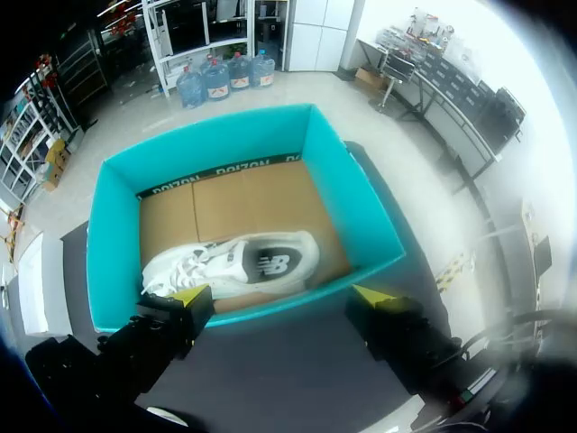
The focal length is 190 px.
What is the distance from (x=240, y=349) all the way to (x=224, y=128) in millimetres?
375

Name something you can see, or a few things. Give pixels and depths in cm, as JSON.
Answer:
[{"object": "shoebox", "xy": [356, 207], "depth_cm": 27.1}]

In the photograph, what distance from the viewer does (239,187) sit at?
0.382 metres

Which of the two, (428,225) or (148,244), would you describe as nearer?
(148,244)

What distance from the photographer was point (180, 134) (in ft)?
0.855

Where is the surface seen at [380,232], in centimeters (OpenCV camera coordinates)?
(13.0, 1.8, 22.8)

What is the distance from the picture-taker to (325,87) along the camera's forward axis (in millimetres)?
1989

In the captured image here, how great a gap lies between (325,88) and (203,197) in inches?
93.16

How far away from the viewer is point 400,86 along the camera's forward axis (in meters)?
1.970

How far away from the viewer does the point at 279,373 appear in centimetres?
24.9

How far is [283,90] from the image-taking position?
6.119 ft

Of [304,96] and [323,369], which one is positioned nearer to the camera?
[323,369]

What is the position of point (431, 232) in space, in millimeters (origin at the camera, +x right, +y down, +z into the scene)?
(1274, 117, 1262)

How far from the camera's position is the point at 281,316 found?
29.2cm

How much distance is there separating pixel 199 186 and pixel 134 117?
2471 mm

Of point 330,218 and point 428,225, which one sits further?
point 428,225

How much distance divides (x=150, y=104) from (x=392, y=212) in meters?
2.878

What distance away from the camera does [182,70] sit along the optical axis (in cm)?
159.9
